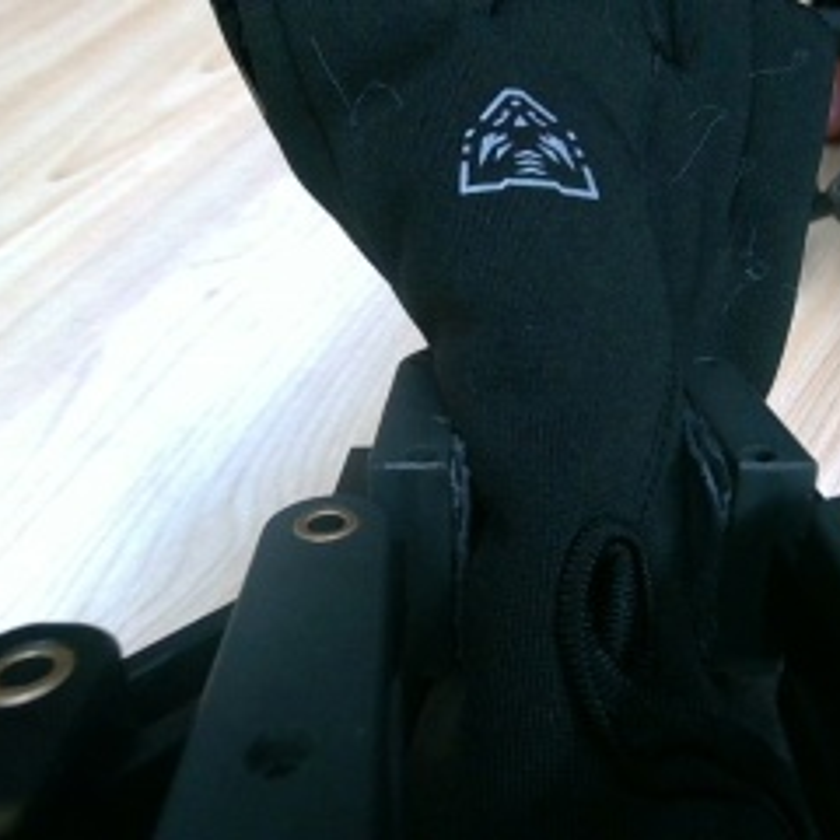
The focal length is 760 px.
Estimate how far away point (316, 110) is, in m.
0.102
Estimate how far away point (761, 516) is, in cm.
8.3
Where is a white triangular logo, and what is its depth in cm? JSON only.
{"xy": [526, 148], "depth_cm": 9.5}
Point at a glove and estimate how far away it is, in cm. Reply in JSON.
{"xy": [554, 316], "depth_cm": 8.9}
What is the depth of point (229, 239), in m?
0.286
